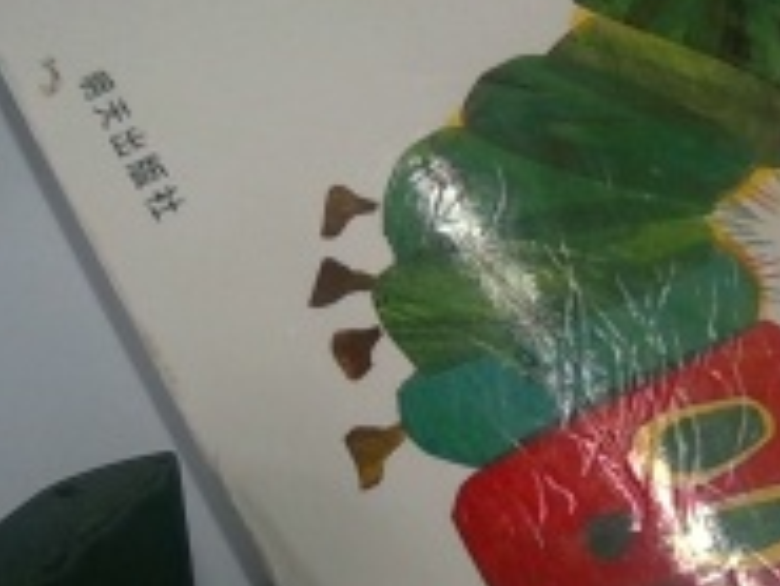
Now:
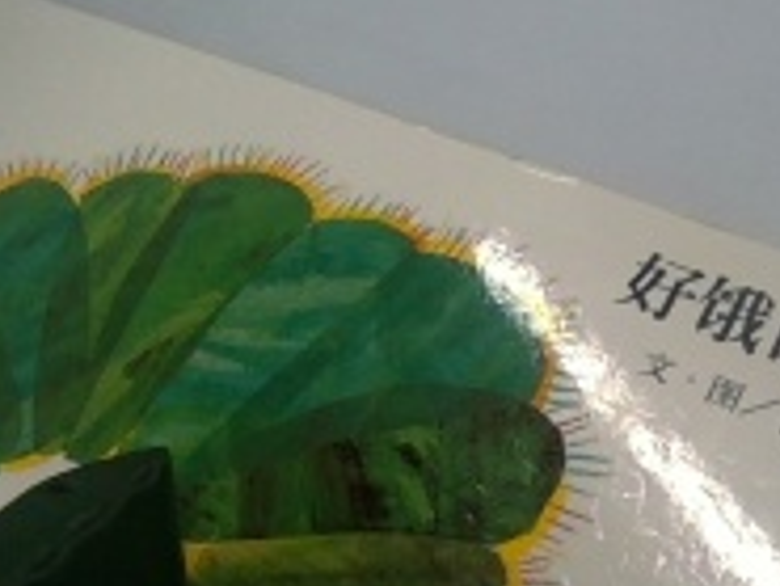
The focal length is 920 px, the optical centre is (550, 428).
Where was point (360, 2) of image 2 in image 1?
out of view
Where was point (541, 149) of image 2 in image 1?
out of view
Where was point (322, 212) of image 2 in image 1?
out of view
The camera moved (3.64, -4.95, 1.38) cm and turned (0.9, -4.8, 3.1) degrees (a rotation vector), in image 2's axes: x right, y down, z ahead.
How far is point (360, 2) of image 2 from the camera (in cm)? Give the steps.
In image 1: out of view, so can't triangulate
Depth ≈ 15.3 cm
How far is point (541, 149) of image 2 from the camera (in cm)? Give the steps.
In image 1: out of view, so can't triangulate
Depth ≈ 13.3 cm
